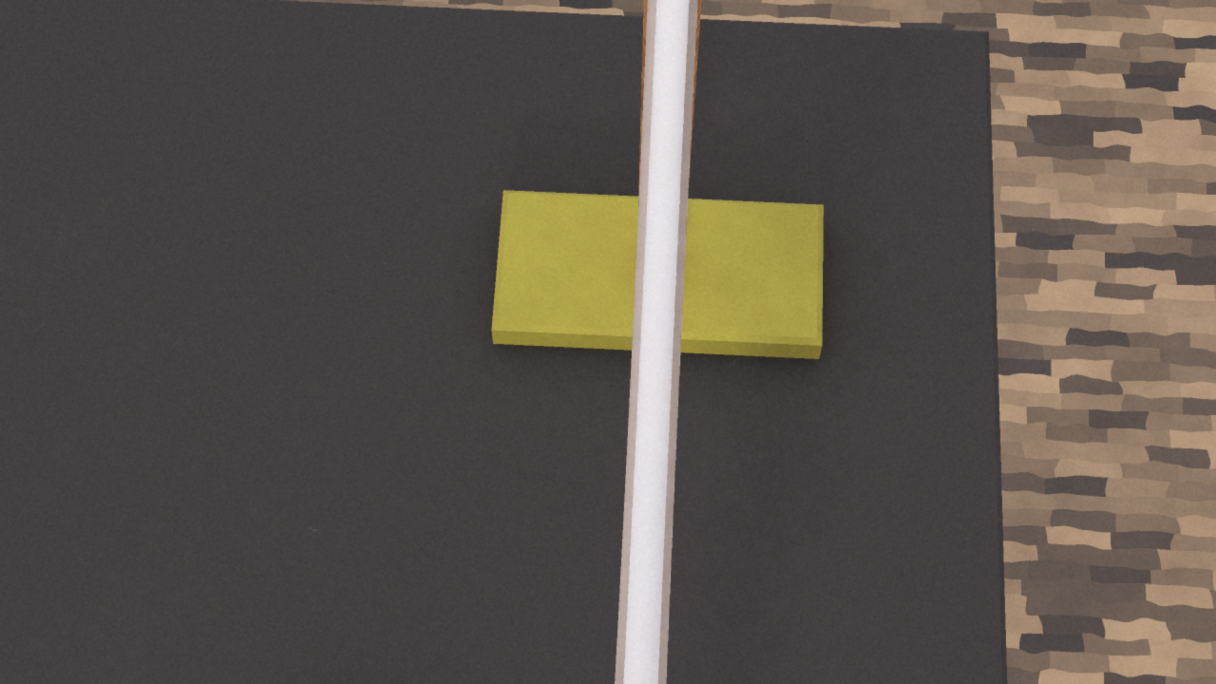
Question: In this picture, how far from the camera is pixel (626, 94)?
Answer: 0.790 meters

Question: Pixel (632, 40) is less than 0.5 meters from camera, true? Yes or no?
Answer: no

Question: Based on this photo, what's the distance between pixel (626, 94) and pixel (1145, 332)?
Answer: 0.902 meters

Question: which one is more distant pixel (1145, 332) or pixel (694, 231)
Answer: pixel (1145, 332)

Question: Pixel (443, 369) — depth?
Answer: 0.742 meters

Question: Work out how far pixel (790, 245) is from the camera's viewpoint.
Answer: 0.746 meters

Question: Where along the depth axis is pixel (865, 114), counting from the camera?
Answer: 0.787 meters

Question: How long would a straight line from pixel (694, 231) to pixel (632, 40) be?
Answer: 0.094 meters

